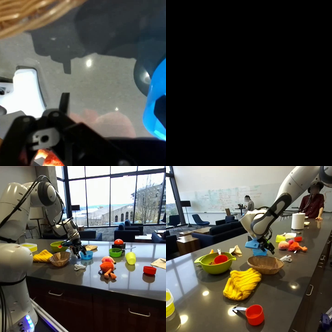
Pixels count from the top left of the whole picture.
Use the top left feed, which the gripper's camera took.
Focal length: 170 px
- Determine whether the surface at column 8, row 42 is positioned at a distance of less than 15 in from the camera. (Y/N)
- Y
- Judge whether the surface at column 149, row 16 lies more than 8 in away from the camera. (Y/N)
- N
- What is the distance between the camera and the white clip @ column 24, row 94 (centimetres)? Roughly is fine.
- 21 cm.
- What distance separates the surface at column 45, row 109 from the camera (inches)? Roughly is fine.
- It's about 10 in away.
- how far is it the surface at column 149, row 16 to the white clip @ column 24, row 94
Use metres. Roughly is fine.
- Just about 0.16 m.
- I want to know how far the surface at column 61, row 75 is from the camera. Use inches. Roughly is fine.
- Somewhere near 8 in.
